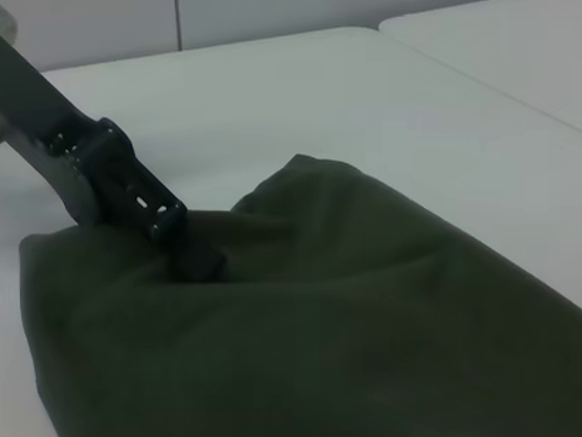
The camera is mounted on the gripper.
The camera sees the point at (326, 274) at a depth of 431 mm.
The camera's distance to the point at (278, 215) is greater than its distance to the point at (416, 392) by 121 mm.
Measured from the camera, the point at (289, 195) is 485 mm away.
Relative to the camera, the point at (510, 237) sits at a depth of 464 mm.
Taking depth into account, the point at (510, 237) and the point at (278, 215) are 123 mm apart.
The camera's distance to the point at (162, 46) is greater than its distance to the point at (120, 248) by 347 mm.
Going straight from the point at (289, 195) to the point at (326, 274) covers 70 mm.
